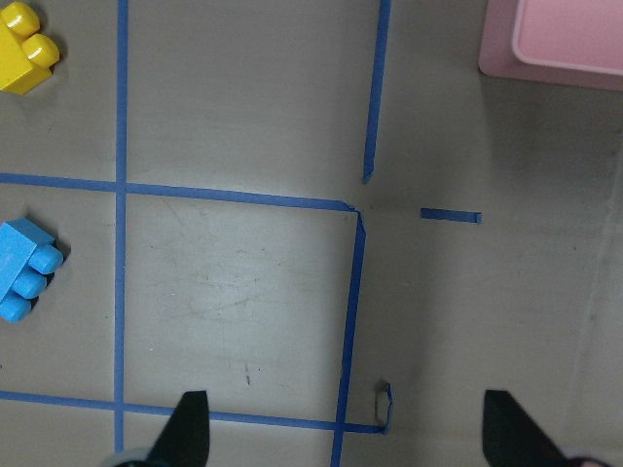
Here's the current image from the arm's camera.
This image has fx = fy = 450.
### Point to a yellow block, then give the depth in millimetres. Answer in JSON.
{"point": [23, 48], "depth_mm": 396}

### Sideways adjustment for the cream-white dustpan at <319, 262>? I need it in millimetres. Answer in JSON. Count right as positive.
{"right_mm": null}

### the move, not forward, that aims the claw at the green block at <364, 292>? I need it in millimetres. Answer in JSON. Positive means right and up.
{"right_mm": null, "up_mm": null}

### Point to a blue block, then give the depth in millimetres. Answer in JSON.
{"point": [23, 283], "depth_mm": 437}

